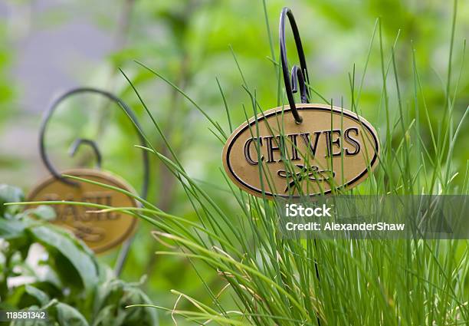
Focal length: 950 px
width of the black metal stake at (96, 152):
6.4cm
farther object (the curved metal hook at (295, 70) | the black metal stake at (96, 152)):
The black metal stake
